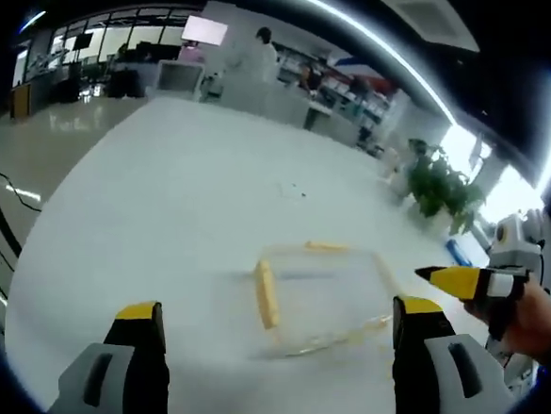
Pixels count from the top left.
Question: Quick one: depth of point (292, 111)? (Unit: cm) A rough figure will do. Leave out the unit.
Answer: 94

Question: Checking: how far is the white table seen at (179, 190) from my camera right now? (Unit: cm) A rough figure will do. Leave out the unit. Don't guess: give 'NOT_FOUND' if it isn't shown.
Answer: 31

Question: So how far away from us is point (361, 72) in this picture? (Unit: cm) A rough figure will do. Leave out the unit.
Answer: 390

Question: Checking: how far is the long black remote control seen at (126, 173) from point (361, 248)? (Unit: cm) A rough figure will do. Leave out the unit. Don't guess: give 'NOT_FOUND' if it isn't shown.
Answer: NOT_FOUND

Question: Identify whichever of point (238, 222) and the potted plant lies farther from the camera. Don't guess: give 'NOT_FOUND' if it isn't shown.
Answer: potted plant

